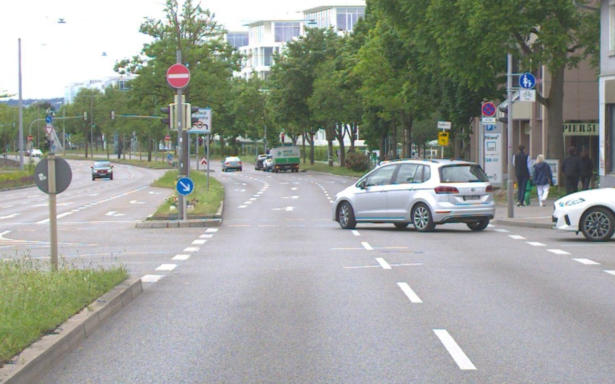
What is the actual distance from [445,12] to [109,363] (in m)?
47.8

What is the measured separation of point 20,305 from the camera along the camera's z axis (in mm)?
14930

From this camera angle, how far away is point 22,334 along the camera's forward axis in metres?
12.8

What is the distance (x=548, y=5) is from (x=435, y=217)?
68.9 ft

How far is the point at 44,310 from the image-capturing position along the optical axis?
14742 mm

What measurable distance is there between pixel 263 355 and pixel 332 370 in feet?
3.05

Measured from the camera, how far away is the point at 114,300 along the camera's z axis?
17218 millimetres

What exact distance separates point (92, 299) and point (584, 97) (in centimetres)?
5945

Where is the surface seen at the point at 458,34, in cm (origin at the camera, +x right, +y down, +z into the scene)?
(509, -526, 6040)

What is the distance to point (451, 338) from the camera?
15.5 meters

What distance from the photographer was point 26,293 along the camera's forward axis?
15700 millimetres

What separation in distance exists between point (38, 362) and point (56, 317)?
8.42ft

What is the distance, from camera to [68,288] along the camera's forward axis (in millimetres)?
17247

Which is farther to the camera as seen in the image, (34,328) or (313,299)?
(313,299)

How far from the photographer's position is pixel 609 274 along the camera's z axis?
24.5 meters

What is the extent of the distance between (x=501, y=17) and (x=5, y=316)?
4530 cm

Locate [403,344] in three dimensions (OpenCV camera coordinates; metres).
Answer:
(0.79, 1.26, 14.91)

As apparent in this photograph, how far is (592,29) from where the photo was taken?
202ft

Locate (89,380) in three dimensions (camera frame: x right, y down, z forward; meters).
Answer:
(-1.49, 1.28, 12.32)
